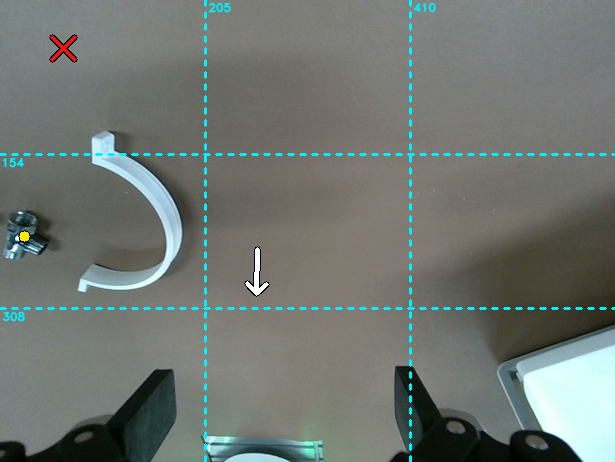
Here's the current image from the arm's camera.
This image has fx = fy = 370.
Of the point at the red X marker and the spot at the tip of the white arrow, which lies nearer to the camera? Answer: the point at the red X marker
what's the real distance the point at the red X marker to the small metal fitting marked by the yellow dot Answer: about 208 mm
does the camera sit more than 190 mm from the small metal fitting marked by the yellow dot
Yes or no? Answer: yes
